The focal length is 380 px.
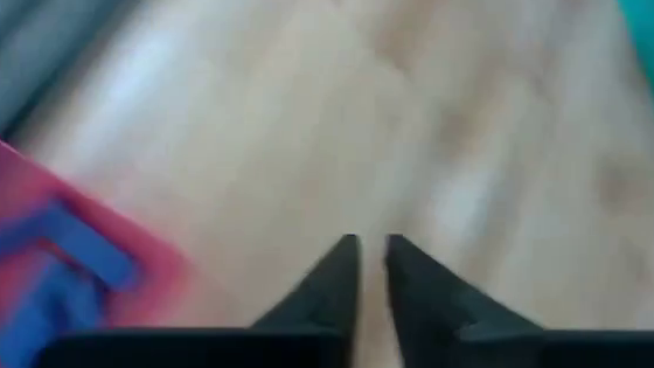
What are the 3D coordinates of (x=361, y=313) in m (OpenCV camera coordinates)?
(0.026, 0.096, 0.279)

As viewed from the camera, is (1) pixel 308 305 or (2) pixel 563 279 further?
(2) pixel 563 279

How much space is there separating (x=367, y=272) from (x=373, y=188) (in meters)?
0.067

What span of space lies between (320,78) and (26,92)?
0.272 metres

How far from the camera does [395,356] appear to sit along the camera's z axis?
0.882ft

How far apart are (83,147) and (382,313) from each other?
0.292 m

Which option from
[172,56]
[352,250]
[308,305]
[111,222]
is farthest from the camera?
[172,56]

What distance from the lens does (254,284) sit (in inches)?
11.51

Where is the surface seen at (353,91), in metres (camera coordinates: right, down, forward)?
(0.023, -0.081, 0.332)

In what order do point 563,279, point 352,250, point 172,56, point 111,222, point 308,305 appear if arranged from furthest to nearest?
point 172,56, point 111,222, point 563,279, point 352,250, point 308,305

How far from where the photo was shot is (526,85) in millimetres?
320

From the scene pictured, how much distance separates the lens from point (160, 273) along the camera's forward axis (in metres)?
0.300

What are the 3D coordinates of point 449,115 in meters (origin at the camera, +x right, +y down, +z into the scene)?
(0.104, -0.058, 0.319)

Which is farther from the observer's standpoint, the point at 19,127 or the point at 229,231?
the point at 19,127

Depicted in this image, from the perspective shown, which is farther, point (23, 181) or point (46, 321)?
point (23, 181)

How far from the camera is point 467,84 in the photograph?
32.5cm

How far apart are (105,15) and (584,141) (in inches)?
17.92

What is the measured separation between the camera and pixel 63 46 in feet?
1.198

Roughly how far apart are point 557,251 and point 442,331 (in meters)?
0.268

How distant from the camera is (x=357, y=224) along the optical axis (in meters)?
0.299

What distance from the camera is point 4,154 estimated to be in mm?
317

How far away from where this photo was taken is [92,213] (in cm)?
31.8

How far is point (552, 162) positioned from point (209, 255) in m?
0.286
